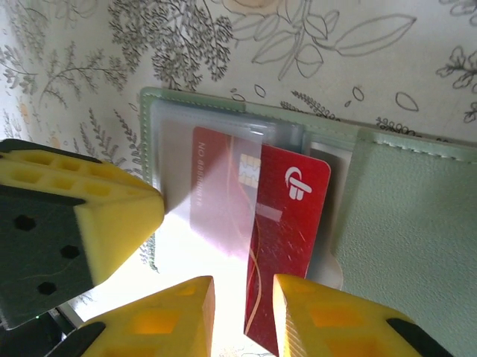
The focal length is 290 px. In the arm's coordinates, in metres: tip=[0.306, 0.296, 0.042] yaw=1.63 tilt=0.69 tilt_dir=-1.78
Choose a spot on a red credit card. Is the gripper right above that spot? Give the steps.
Red credit card: pixel (294, 178)
Going straight down, the gripper lands at: (271, 266)
Error right in the image ≈ 0.008 m
Error up in the image ≈ 0.035 m
Image right, in the arm's axes = (cos(yaw), sin(yaw)) = (cos(1.63), sin(1.63)) = (-0.059, 0.998)
Image up, in the arm's axes = (-sin(yaw), cos(yaw)) = (-0.998, -0.059)
Move = error right * image right + error up * image up = 0.008 * (-0.059, 0.998) + 0.035 * (-0.998, -0.059) = (-0.035, 0.006) m
New position = tip + move = (0.306, 0.296) + (-0.035, 0.006) = (0.271, 0.302) m
Length of the move = sqrt((-0.035)^2 + 0.006^2) = 0.036 m
Lined up (within 0.02 m)? 0.036 >= 0.02, so no
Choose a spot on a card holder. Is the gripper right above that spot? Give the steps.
Card holder: pixel (399, 234)
Going straight down, the gripper lands at: (271, 266)
Error right in the image ≈ 0.038 m
Error up in the image ≈ 0.021 m
Image right, in the arm's axes = (cos(yaw), sin(yaw)) = (cos(1.63), sin(1.63)) = (-0.059, 0.998)
Image up, in the arm's axes = (-sin(yaw), cos(yaw)) = (-0.998, -0.059)
Move = error right * image right + error up * image up = 0.038 * (-0.059, 0.998) + 0.021 * (-0.998, -0.059) = (-0.023, 0.037) m
New position = tip + move = (0.306, 0.296) + (-0.023, 0.037) = (0.283, 0.333) m
Length of the move = sqrt((-0.023)^2 + 0.037^2) = 0.044 m
Lined up (within 0.02 m)? 0.044 >= 0.02, so no
